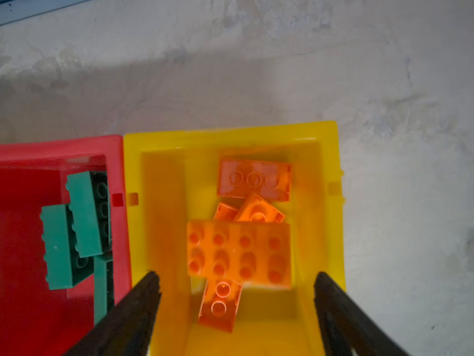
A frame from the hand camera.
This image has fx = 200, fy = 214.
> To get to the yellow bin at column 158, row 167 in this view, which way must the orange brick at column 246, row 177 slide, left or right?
left
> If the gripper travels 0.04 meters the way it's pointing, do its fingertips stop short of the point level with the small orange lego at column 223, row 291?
yes
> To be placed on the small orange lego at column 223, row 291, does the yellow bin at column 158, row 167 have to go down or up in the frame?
down
